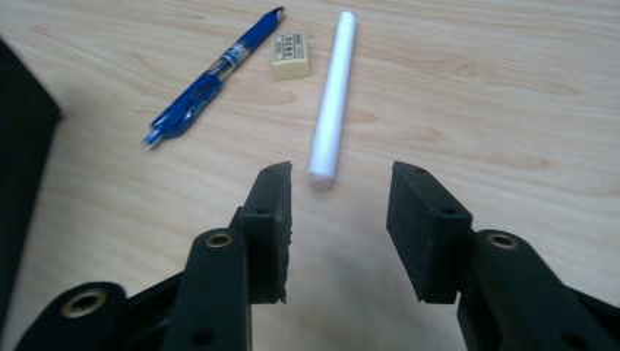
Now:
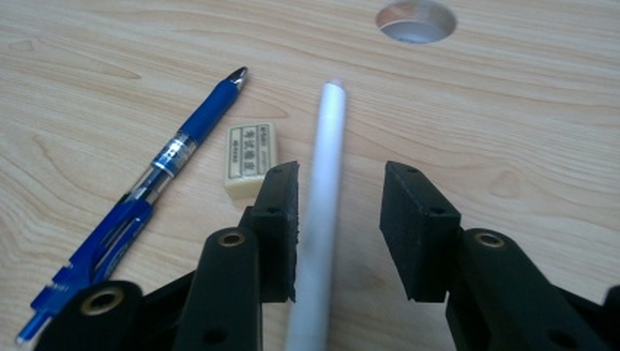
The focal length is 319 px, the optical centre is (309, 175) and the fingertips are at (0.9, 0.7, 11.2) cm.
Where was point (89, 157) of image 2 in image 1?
[173, 62]
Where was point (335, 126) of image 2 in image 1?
[348, 36]
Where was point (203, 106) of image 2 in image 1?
[254, 28]
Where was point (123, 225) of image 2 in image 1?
[204, 90]
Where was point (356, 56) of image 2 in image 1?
[364, 1]
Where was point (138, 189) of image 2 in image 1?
[213, 69]
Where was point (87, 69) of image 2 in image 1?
[164, 14]
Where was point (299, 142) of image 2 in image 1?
[322, 50]
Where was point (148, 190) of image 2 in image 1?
[220, 71]
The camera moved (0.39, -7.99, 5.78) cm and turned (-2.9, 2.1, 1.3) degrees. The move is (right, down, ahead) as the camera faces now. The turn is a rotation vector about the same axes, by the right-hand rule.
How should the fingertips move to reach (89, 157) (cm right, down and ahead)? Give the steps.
Match in image 1: (173, 62)
Lens distortion: small
Corrected for the turn = (173, 62) rotated by (2.9, -2.1, -1.3) degrees = (153, 45)
Shift in y = 45 - 157 = -112 px
Pixels from centre = 45 - 175 = -130 px
Depth = (focal length * move down - pixels from centre * move ahead) / shift = (319 * (-7.99) - (-130) * 5.78) / (-112) = (-2548.81 - (-751.4)) / (-112) = -1797.41 / (-112) = 16.0 cm
Right of the camera = (x - centre x) * depth / focal length = (89 - 309) * 16.0 / 319 = -11.0 cm
Down from the camera = (y - centre y) * depth / focal length = (157 - 175) * 16.0 / 319 = -0.9 cm
From the fingertips = (right, down, depth) - fingertips = (-11.0, -0.9, 16.0) - (0.9, 0.7, 11.2) = (-11.9, -1.6, 4.8) cm
If I closed now, would that point be between the fingertips? no
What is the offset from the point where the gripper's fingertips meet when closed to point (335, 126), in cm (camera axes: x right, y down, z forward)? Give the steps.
Match in image 1: (348, 36)
Lens distortion: small
Corrected for the turn = (348, 36) rotated by (2.9, -2.1, -1.3) degrees = (334, 16)
Shift in y = 16 - 126 = -110 px
Pixels from centre = 16 - 175 = -159 px
Depth = (focal length * move down - pixels from centre * move ahead) / shift = (319 * (-7.99) - (-159) * 5.78) / (-110) = (-2548.81 - (-919.02)) / (-110) = -1629.79 / (-110) = 14.8 cm
Right of the camera = (x - centre x) * depth / focal length = (335 - 309) * 14.8 / 319 = 1.2 cm
Down from the camera = (y - centre y) * depth / focal length = (126 - 175) * 14.8 / 319 = -2.3 cm
From the fingertips = (right, down, depth) - fingertips = (1.2, -2.3, 14.8) - (0.9, 0.7, 11.2) = (0.3, -3.0, 3.6) cm
If I closed now, would that point be between the fingertips? no
